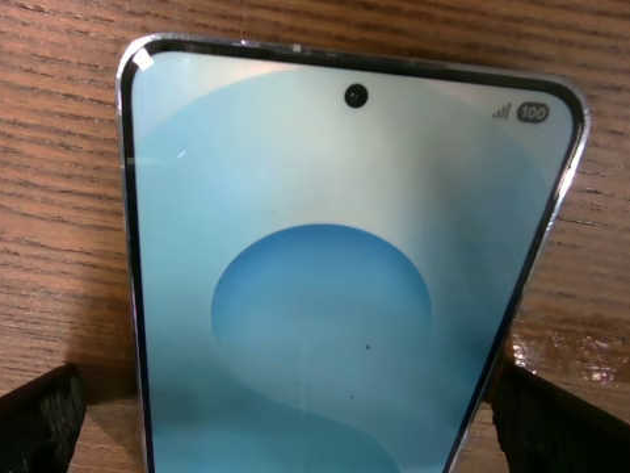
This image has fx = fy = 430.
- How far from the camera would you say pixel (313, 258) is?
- Looks like 0.075 m.
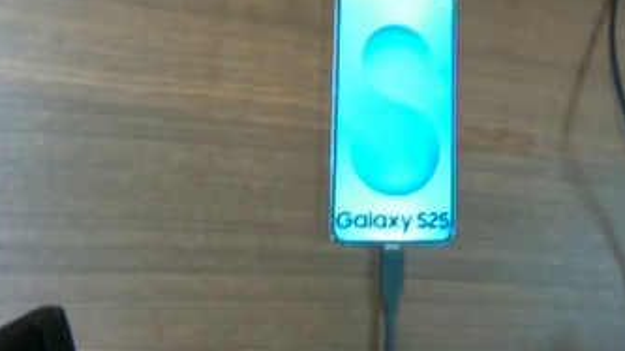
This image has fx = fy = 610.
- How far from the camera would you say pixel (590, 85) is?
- Looks like 0.365 m.
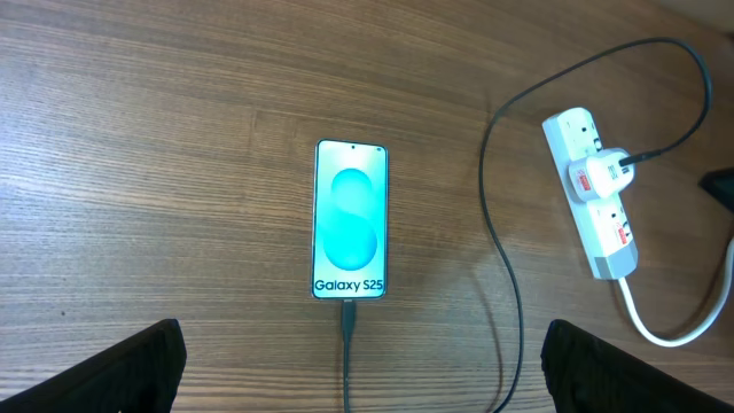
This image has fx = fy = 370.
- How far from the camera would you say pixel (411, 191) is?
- Looks like 0.379 m.
